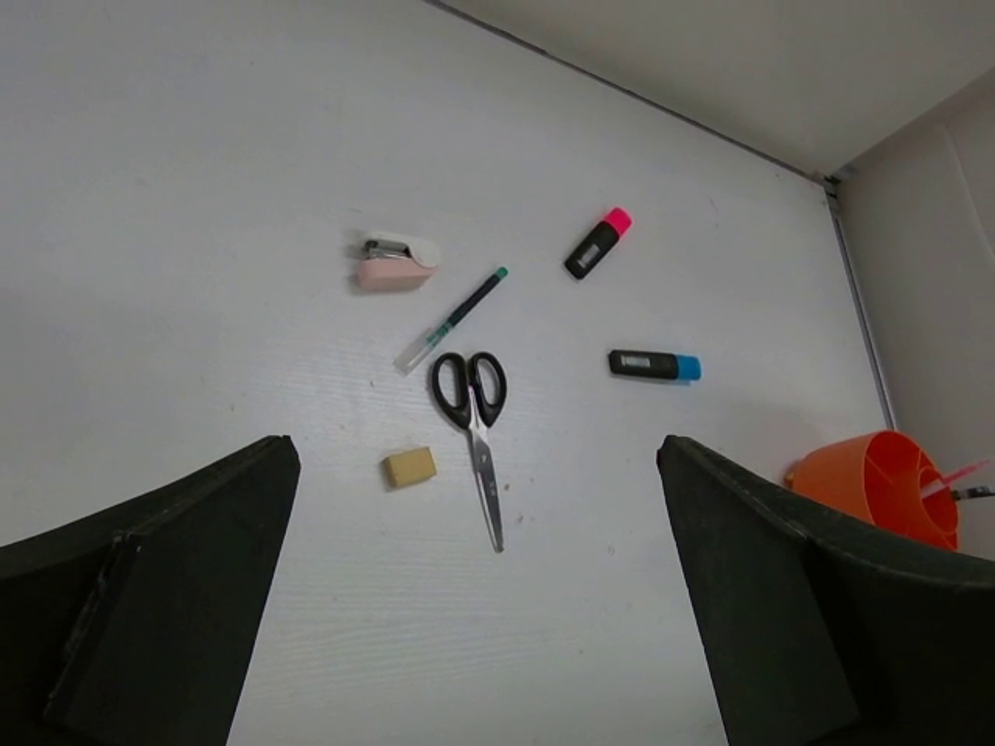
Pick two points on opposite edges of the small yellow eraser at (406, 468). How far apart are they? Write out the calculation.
Real size ≈ 3.3 cm
Opposite edges: (388, 474), (432, 461)
Size in pixels = √((432 - 388)² + (474 - 461)²) = 46 px
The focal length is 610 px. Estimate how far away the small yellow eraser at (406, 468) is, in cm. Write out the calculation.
Depth = focal length × real size / size in pixels = 610 × 3.3 / 46 = 43.8 cm
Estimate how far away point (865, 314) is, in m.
0.863
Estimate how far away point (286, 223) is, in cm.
45.5
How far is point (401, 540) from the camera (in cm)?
42.1
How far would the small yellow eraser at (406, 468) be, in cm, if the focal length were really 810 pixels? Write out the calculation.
Depth = focal length × real size / size in pixels = 810 × 3.3 / 46 = 58.1 cm
